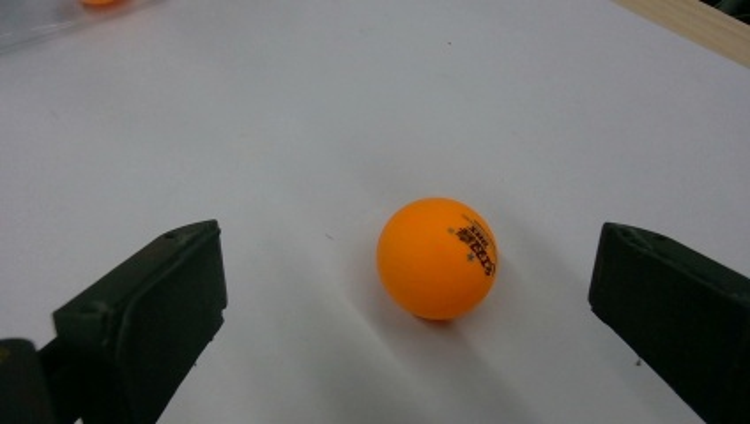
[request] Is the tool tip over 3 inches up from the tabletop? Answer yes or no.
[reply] no
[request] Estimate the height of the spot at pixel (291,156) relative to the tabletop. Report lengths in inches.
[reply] 0.0 inches
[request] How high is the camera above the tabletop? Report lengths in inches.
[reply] 5.4 inches
